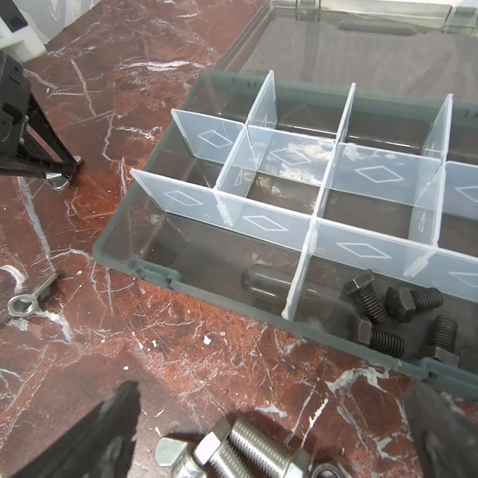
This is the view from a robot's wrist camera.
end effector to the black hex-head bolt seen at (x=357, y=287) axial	9 cm
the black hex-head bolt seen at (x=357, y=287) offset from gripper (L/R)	6 cm to the right
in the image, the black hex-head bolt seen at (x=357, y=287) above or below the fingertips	above
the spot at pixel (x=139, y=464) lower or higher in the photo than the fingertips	lower
